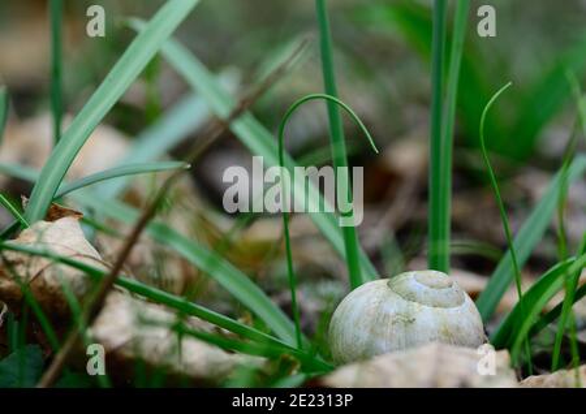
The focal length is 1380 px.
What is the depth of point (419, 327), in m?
0.338
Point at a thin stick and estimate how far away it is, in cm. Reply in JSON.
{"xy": [151, 211], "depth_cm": 30.3}
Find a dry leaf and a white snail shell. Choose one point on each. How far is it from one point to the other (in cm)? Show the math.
Dry leaf: at (423, 370), depth ≈ 31.6 cm
White snail shell: at (404, 317), depth ≈ 34.0 cm
Gap in the image plane ≈ 1.1 cm
Depth gap = 34.0 - 31.6 = 2.4 cm
Distance = √(gap in the image plane² + depth gap²) = √(1.1² + 2.4²) = 2.6 cm
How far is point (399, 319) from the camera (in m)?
0.340
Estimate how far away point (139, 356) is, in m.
0.327
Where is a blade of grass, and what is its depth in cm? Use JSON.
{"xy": [503, 210], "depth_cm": 35.5}
